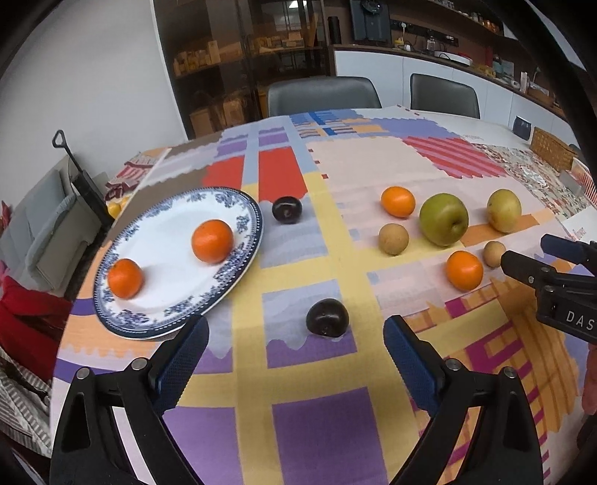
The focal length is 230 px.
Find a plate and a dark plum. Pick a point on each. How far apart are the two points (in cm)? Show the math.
Plate: pixel (164, 325), depth ≈ 15.2 cm
Dark plum: pixel (327, 318), depth ≈ 13.9 cm
Gap across the image ≈ 12.4 cm
Depth gap = 15.2 − 13.9 = 1.3 cm
Straight-line distance = √(gap across the image² + depth gap²) = √(12.4² + 1.3²) = 12.5 cm
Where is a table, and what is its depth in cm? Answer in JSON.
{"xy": [317, 429], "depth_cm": 10.9}
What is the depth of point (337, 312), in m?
0.141
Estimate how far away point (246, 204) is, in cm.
25.0
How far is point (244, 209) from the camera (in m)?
0.245
